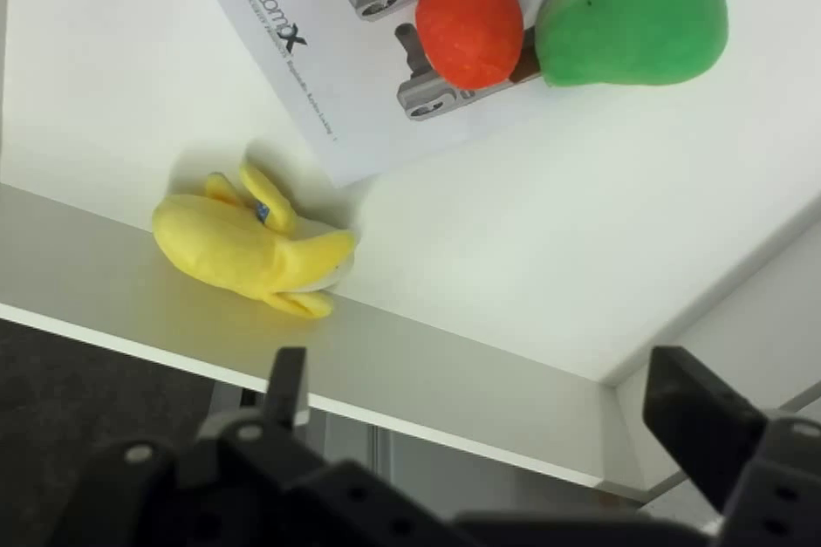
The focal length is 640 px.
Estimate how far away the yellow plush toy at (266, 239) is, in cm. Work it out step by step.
Actual size ≈ 12.0 cm
Edges: (166, 197), (345, 272)
Size in pixels = √((345 - 166)² + (272 - 197)²) = 194 px
Depth = focal length × actual size / size in pixels = 640 × 12.0 / 194 = 39.6 cm
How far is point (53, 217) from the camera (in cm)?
41.9
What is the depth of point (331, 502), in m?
0.090
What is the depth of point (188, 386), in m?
1.678
